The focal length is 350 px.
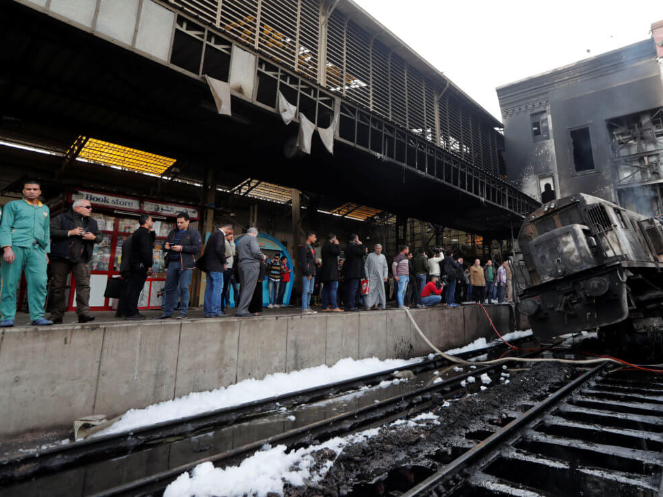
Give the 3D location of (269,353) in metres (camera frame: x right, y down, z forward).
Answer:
(-1.03, 1.77, 5.94)

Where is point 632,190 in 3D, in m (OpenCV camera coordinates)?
(18.66, -3.60, 20.88)

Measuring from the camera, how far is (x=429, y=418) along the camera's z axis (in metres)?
4.09

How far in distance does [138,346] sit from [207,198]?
21.7 feet

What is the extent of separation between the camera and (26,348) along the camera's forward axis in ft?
12.8

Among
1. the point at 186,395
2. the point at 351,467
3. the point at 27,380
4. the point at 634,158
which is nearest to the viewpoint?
the point at 351,467

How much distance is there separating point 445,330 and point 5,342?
8.71 metres

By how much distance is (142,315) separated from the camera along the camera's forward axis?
6995 mm

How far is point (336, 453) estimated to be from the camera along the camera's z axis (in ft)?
10.4

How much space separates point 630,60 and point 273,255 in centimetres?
2631

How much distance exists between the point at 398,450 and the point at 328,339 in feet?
12.1

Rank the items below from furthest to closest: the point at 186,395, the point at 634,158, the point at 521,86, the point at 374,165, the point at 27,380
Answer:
the point at 521,86 → the point at 634,158 → the point at 374,165 → the point at 186,395 → the point at 27,380

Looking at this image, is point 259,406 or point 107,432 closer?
point 107,432

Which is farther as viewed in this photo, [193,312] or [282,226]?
[282,226]

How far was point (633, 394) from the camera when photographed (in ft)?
15.6

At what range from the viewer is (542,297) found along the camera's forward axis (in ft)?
25.2

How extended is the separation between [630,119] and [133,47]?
90.2ft

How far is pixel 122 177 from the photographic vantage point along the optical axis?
13.4 meters

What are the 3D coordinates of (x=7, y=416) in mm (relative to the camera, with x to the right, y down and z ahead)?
(-3306, 1722, 3716)

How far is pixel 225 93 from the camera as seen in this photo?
702 centimetres

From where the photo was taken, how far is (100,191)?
9376mm

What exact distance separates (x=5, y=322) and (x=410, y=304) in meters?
10.5

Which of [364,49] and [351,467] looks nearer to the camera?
[351,467]
